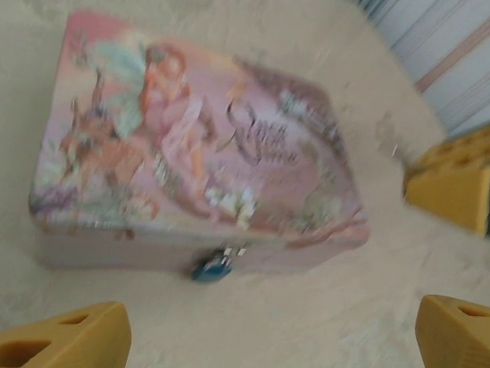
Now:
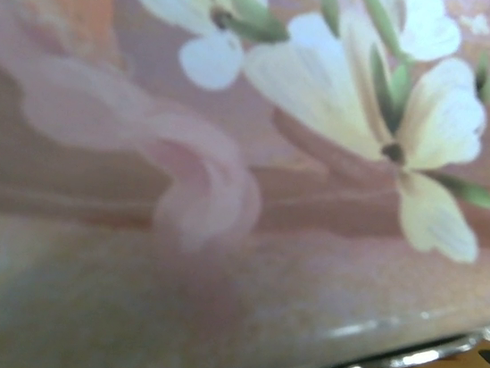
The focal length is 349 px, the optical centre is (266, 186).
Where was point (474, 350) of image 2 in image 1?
on the gripper
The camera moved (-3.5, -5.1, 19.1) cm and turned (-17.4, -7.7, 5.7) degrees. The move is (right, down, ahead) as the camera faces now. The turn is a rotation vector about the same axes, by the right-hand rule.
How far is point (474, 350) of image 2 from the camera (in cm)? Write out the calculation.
Same point in image 1: it moves with the camera, so can't triangulate
Estimated depth ≈ 6.3 cm
